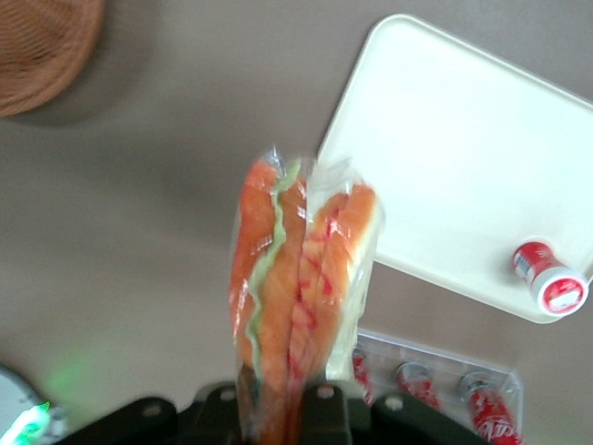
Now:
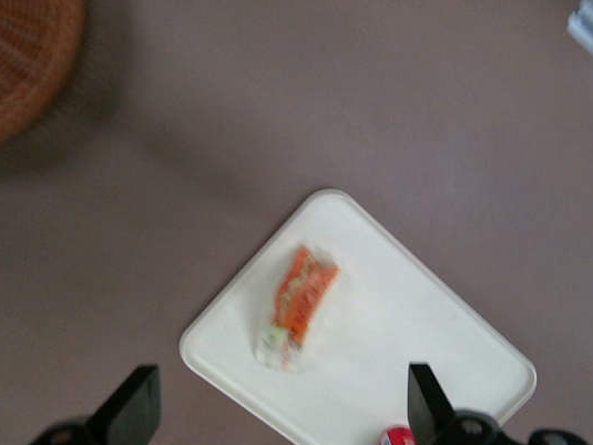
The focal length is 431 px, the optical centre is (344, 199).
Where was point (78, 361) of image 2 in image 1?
[220, 252]
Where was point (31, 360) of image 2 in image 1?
[185, 259]
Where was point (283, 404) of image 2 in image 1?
[408, 247]
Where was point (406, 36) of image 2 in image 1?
out of view
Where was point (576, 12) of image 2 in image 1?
out of view
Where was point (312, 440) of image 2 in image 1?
[445, 274]
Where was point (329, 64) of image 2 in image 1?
out of view
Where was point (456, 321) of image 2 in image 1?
[564, 118]
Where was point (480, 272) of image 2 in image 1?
[579, 56]
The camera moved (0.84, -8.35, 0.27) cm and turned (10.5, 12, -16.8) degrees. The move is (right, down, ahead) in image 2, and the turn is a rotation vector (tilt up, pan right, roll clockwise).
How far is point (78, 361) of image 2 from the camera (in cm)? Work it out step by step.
Match in image 1: (220, 252)
Lens distortion: small
With the camera's turn undone = (220, 252) rotated by (-10.5, -12, 16.8) degrees = (85, 285)
Shift in y = 285 - 361 = -76 px
Pixels from centre = 285 - 199 = 86 px
Depth = (focal length · move down - pixels from centre · move ahead) / shift = (431 · (-8.35) - 86 · 0.27) / (-76) = (-3598.85 - 23.22) / (-76) = -3622.07 / (-76) = 47.7 cm
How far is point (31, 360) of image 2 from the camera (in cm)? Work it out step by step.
Match in image 1: (185, 259)
Lens distortion: small
With the camera's turn undone = (185, 259) rotated by (-10.5, -12, 16.8) degrees = (40, 282)
Shift in y = 282 - 360 = -78 px
Pixels from centre = 282 - 199 = 83 px
Depth = (focal length · move down - pixels from centre · move ahead) / shift = (431 · (-8.35) - 83 · 0.27) / (-78) = (-3598.85 - 22.41) / (-78) = -3621.26 / (-78) = 46.4 cm
